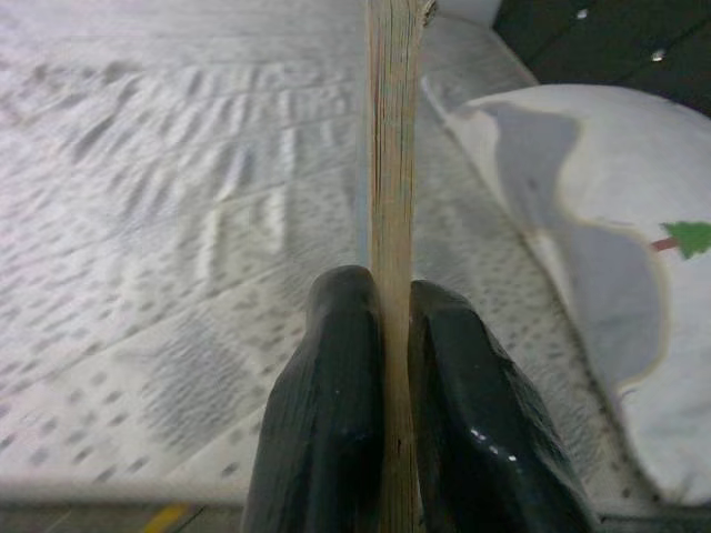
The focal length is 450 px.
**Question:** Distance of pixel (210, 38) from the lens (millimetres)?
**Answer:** Somewhere near 753 millimetres.

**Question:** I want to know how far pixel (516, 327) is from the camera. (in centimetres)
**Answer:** That's 46 centimetres.

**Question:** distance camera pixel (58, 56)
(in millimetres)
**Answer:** 581 millimetres.

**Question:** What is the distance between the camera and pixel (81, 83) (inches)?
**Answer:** It's 22 inches away.

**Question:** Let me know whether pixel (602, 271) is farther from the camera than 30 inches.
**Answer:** No.

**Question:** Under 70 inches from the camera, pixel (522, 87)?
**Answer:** Yes.

